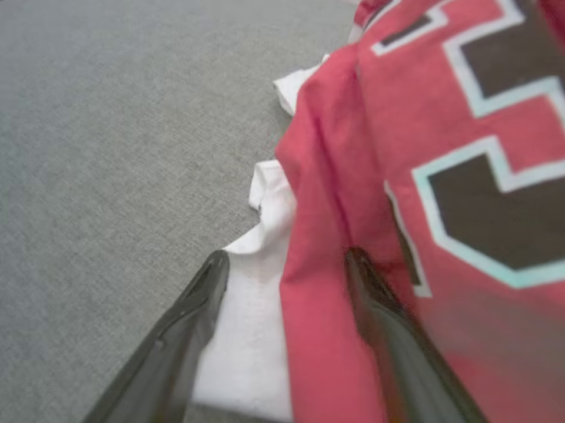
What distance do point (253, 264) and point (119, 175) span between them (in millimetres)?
80

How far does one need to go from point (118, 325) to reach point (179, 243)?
3.5cm

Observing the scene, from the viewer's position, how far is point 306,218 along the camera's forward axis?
0.091m

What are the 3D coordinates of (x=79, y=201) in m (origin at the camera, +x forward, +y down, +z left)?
(0.127, -0.004, 0.090)

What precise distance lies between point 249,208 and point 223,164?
0.091 feet

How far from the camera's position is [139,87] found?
17.2 cm

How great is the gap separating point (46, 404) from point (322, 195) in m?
0.109

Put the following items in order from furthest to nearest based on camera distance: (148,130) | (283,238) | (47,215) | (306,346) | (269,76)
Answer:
(269,76)
(148,130)
(47,215)
(283,238)
(306,346)

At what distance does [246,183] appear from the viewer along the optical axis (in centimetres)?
12.5

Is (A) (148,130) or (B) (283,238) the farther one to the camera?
(A) (148,130)

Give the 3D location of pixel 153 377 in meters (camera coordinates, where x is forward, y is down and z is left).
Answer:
(0.058, 0.035, 0.027)

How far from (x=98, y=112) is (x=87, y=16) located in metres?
0.149

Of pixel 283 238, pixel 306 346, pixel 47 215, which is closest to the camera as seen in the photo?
pixel 306 346

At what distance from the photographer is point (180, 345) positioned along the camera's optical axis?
0.221 feet

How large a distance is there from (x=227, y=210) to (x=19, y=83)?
187 mm

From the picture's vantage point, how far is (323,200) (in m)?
0.090

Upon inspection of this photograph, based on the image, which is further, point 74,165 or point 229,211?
point 74,165

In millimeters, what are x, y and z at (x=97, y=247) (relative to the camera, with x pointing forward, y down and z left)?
(113, 14, 73)

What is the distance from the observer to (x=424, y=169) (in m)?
0.066

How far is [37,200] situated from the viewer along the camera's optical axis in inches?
5.11

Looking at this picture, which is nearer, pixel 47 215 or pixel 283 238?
pixel 283 238

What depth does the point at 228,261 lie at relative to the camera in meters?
0.101

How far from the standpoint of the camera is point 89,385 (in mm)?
86
